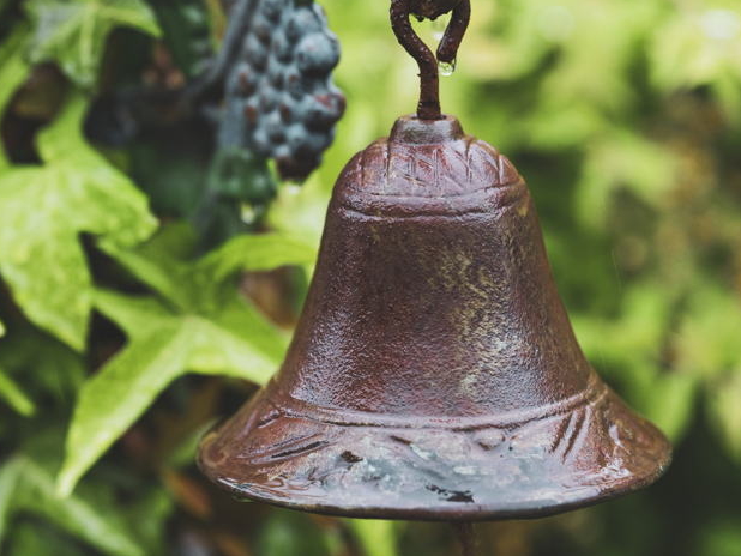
Measured across, the rusty metal bell comes to 101 mm.
In the depth comparison of the rusty metal bell and the grape cluster ornament, the closer one is the rusty metal bell.
distance from the rusty metal bell @ <434, 358> to the grape cluster ornament @ <289, 83> is roughly 106 mm
